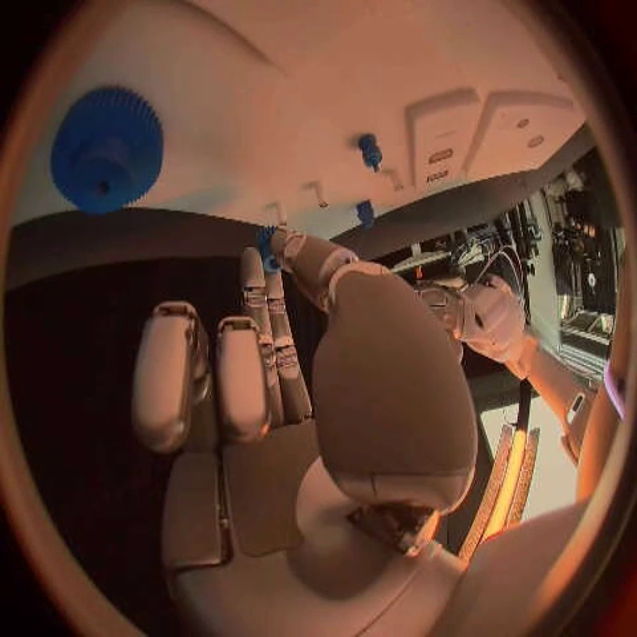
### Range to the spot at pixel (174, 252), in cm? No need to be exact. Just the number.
17

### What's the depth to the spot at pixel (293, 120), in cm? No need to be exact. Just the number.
7

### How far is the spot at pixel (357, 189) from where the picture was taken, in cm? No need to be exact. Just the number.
17

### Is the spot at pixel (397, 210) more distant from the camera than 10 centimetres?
Yes

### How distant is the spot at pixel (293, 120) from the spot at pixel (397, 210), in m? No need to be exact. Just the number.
0.22

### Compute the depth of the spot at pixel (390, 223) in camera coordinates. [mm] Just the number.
299

